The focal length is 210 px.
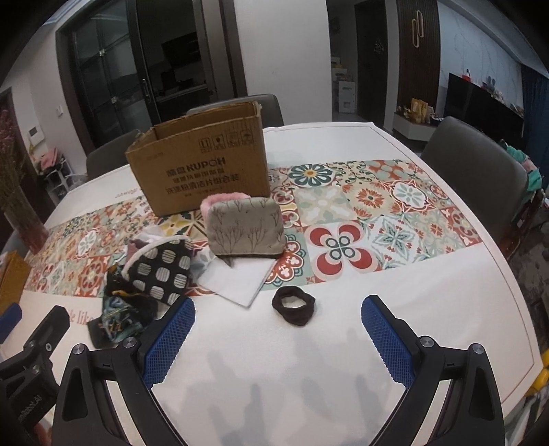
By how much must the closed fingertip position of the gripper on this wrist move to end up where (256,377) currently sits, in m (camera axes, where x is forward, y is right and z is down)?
(0.053, -0.023, 0.108)

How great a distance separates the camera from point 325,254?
0.920 feet

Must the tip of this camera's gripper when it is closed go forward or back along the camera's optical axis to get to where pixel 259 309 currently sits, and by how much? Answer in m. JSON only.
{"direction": "forward", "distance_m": 0.106}

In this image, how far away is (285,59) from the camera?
102.7 cm

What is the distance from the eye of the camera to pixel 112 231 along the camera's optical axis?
369mm

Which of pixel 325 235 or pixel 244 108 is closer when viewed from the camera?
pixel 325 235

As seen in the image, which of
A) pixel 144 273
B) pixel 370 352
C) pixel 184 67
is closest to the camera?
pixel 370 352

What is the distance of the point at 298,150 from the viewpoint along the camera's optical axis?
503 mm

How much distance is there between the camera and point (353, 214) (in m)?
0.33

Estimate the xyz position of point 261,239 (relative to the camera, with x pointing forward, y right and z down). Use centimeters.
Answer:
(27.4, -2.1, 0.4)

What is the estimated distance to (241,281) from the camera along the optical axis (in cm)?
25.9

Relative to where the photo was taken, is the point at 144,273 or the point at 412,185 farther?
the point at 412,185

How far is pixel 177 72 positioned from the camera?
2485mm

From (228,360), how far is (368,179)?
0.40m

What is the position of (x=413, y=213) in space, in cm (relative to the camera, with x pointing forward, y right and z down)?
(31.5, 23.9, -4.0)

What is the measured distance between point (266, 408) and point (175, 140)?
1.184 feet

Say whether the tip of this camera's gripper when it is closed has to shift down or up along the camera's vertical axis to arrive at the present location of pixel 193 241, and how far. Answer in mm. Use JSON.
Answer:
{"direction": "up", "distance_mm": 29}

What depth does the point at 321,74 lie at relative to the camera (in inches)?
43.84

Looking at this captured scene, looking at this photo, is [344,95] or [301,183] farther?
[344,95]

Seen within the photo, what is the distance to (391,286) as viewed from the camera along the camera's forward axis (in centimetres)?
23.4

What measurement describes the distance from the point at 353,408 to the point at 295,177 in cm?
39.5

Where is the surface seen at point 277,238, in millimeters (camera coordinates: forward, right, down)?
(274, -1, 3)

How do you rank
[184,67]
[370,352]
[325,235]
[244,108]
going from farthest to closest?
[184,67]
[244,108]
[325,235]
[370,352]

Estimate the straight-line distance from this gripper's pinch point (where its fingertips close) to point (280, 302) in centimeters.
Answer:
10.5

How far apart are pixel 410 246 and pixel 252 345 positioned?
0.26 meters

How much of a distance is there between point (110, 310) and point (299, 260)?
251 millimetres

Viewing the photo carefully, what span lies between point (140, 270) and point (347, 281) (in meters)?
0.25
